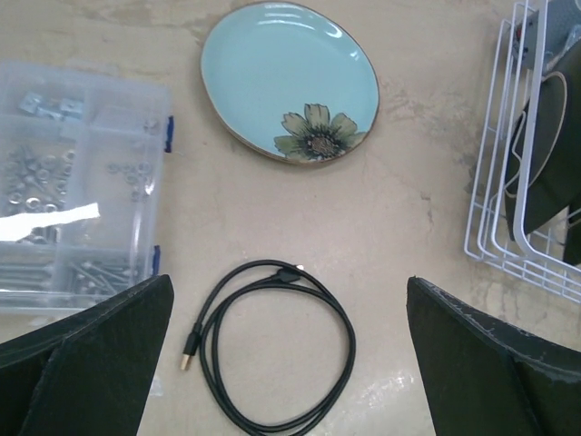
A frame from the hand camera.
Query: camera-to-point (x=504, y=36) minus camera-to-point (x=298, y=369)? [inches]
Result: 8.0 inches
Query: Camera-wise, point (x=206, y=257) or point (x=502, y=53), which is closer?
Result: Point (x=206, y=257)
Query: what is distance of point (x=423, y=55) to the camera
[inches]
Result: 20.3 inches
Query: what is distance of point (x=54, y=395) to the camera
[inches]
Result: 3.2 inches
